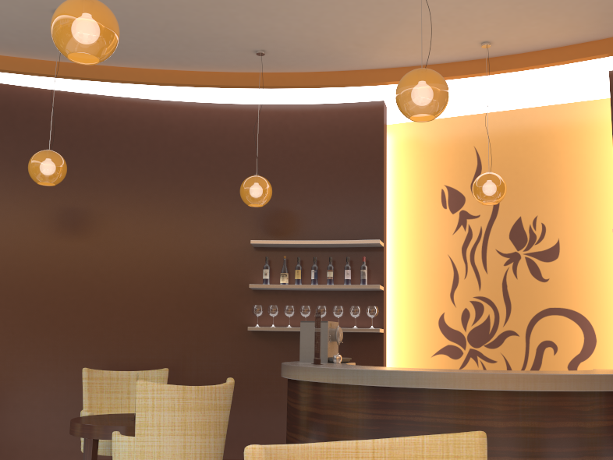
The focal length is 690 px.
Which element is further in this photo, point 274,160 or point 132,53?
point 274,160

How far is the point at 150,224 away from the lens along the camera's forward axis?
720cm

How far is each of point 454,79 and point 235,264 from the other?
2912 millimetres

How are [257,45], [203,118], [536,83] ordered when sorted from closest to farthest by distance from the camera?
[257,45], [536,83], [203,118]

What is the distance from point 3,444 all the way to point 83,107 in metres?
3.40

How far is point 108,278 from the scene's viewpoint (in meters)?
7.04

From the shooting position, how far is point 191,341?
706 centimetres

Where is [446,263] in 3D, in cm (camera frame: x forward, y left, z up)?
(752, -153, -36)

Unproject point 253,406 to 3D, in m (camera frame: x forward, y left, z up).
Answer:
(6.97, 0.53, -1.78)

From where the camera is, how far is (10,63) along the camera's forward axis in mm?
6867

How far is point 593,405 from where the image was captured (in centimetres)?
411

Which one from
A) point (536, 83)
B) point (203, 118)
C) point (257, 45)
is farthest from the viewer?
point (203, 118)

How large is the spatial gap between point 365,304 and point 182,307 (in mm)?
1865

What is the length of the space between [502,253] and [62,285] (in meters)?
4.53

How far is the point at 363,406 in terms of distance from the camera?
4.35m

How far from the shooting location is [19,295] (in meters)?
6.81

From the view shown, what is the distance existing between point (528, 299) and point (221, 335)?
10.4ft

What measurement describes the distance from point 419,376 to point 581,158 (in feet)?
13.1

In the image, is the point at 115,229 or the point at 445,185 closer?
the point at 115,229

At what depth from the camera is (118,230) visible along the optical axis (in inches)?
281

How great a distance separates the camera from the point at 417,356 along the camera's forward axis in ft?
24.6

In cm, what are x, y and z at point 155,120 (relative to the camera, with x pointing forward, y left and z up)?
(738, 160, 116)
